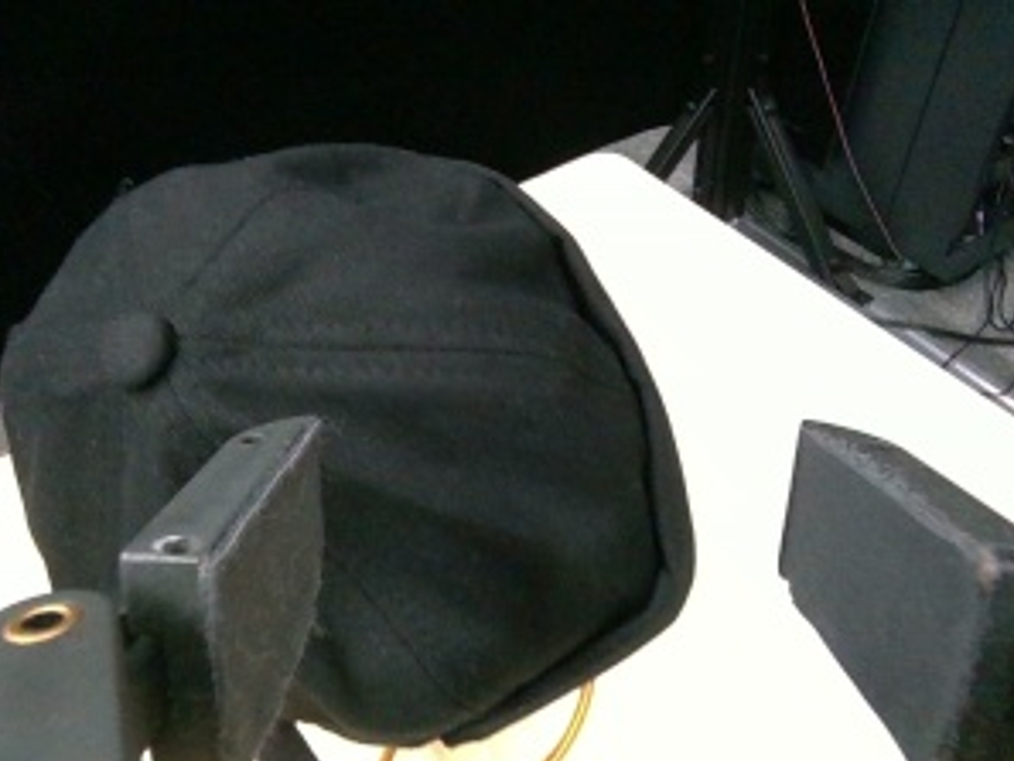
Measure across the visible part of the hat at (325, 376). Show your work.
True size ~ 14.5 cm
Edge pixels: (272, 154), (412, 742)
Size in the image = sqrt((412 - 272)**2 + (742 - 154)**2) = 604 px
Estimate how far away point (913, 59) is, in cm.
117.3
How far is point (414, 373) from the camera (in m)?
0.154
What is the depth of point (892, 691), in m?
0.078
